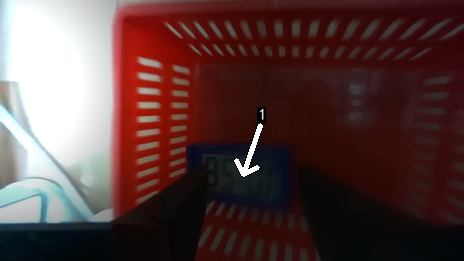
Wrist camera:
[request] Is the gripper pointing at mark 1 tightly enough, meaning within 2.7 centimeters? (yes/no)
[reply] yes
